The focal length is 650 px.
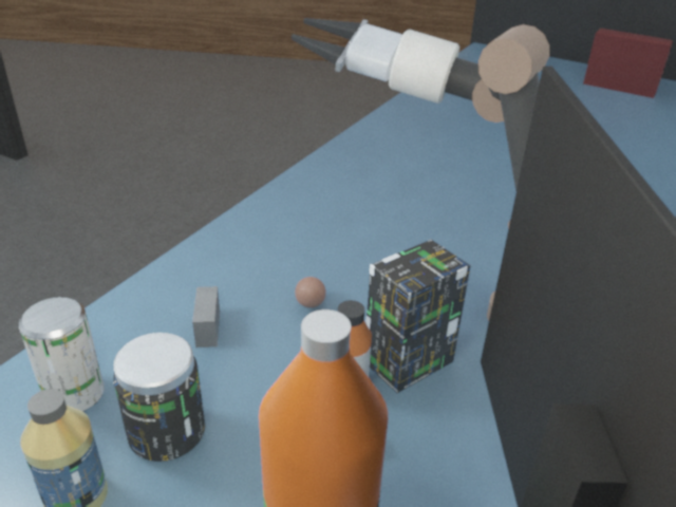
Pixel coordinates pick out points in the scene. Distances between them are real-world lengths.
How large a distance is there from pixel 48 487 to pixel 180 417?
131 mm

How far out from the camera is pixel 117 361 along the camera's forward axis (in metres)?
0.64

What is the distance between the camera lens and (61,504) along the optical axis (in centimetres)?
60.7

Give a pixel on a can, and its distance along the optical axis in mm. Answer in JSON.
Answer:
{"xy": [62, 351], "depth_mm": 676}

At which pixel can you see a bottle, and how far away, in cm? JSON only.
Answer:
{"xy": [62, 453], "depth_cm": 57.4}

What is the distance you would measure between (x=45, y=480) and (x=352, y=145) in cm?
90.4

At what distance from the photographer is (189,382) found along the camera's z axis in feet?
2.12

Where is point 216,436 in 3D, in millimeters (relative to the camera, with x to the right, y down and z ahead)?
(-134, 201, 712)

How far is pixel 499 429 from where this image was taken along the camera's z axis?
23.99 inches

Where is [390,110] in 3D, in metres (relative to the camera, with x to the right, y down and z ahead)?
(0.119, -0.327, 1.486)

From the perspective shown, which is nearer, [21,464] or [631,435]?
[631,435]

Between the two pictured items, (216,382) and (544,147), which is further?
(216,382)

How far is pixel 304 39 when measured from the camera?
82.5 cm

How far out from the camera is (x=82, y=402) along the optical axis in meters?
0.72

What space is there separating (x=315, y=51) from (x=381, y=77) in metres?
0.09

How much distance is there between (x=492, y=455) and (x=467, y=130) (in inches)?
33.96

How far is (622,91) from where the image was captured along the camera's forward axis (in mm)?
1627

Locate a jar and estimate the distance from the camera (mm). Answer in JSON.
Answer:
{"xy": [160, 396], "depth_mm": 629}

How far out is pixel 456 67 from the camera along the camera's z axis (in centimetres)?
79.5

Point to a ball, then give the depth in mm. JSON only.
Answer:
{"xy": [311, 292], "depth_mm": 871}

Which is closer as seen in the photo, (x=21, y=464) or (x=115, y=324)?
(x=21, y=464)
